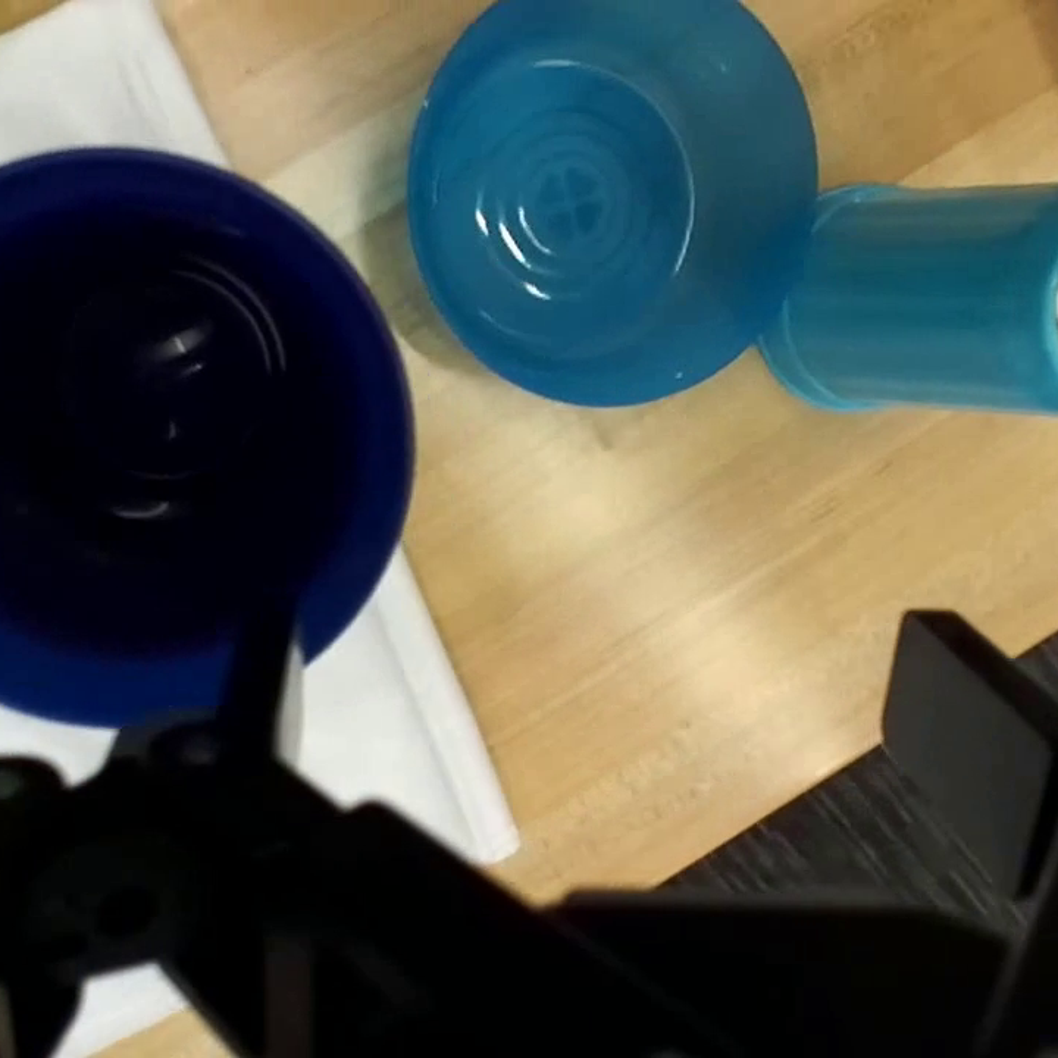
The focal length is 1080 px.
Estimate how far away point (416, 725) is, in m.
0.37
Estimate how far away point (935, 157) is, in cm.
36.4
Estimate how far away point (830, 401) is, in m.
0.36
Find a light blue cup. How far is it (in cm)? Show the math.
Pixel: (1001, 299)
Opposite edges: (994, 187), (994, 409)
Size in pixels = 409 − 187 = 222 px
True size ≈ 5.8 cm
Depth = focal length × true size / size in pixels = 1080 × 5.8 / 222 = 28.2 cm
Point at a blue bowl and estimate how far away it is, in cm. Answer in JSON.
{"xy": [616, 134], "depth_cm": 34.2}
